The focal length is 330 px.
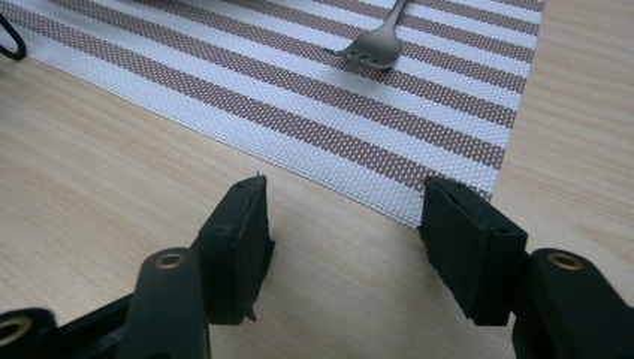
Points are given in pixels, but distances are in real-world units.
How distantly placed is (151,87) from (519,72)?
0.559 feet

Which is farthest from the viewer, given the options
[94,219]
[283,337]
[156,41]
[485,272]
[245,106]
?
[156,41]

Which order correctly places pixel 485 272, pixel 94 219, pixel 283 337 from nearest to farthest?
pixel 485 272 < pixel 283 337 < pixel 94 219

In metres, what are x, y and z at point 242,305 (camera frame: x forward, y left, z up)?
(0.069, 0.016, -0.027)

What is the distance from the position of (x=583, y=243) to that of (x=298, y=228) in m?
0.096

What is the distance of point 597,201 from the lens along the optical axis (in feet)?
0.381

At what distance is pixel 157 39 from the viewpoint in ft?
0.544

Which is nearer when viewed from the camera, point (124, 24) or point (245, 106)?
point (245, 106)

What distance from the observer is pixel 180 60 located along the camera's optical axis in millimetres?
157

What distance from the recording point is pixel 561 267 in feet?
0.198

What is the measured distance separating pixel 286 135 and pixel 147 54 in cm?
8.9

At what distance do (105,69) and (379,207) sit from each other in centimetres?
14.4

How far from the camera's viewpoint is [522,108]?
139mm

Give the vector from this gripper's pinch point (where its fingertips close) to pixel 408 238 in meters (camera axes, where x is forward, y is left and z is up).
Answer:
(-0.003, -0.022, -0.011)

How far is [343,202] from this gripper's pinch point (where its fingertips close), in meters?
0.004

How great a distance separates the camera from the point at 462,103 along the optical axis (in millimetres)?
140

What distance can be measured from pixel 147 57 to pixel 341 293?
144 mm

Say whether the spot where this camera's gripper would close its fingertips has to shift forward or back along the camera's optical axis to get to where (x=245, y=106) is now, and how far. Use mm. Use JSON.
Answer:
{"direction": "forward", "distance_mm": 28}

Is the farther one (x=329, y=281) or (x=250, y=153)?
(x=250, y=153)

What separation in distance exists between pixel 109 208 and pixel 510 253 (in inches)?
4.95

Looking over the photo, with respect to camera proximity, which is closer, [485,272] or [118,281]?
[485,272]

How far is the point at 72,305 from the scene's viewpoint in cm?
10.0

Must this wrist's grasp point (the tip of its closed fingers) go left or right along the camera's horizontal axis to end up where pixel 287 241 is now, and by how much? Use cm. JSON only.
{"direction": "left", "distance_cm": 1.8}

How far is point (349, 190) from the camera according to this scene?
119 mm

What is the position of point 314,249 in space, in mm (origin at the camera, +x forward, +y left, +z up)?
(108, 0, -23)

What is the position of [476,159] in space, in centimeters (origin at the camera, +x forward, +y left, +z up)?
(12.5, -6.2, 0.8)

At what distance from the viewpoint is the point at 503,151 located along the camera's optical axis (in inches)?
5.00
